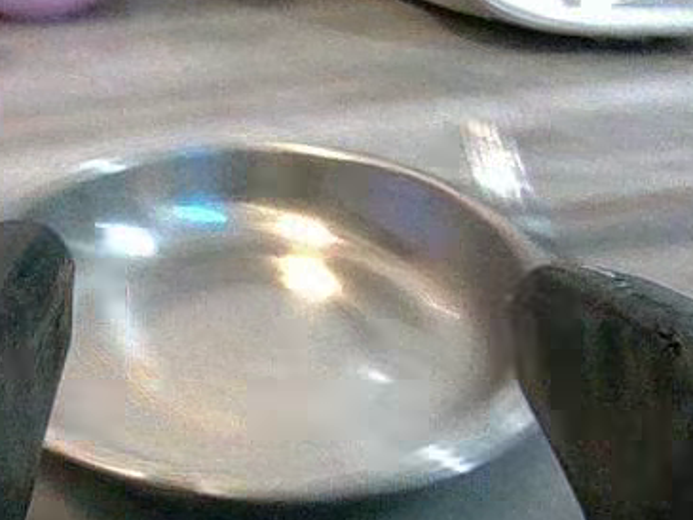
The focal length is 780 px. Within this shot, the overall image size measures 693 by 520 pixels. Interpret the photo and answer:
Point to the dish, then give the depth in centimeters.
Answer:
[285, 312], 22.6 centimeters

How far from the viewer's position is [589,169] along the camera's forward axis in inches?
13.60

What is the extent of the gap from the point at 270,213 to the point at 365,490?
4.73 inches

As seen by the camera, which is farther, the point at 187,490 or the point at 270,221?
the point at 270,221

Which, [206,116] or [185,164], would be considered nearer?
[185,164]

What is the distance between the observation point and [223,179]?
24.7cm

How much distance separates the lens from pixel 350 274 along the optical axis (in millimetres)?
237

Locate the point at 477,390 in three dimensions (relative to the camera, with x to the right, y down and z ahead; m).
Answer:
(0.031, 0.032, 0.196)

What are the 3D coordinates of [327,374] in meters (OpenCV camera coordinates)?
(-0.006, 0.030, 0.208)

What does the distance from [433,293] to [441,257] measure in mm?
13

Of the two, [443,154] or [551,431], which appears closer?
[551,431]

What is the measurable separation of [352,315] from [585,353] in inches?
5.39

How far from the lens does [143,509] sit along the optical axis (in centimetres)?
16.6

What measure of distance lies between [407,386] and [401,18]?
1.373 ft

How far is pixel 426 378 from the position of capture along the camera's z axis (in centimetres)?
20.4

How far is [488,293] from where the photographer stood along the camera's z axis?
0.22 m

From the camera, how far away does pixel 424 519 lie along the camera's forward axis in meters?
0.17

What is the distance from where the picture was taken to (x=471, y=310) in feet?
0.73
